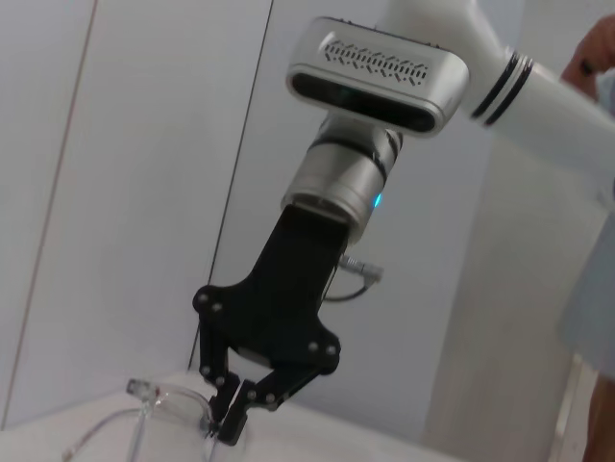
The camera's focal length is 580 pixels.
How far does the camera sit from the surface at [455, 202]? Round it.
About 89 centimetres

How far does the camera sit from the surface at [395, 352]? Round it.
About 89 centimetres

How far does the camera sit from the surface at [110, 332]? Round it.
About 71 centimetres

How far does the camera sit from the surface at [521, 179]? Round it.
About 169 centimetres

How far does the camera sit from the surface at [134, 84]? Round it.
About 65 centimetres

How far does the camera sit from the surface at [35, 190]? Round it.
About 55 centimetres

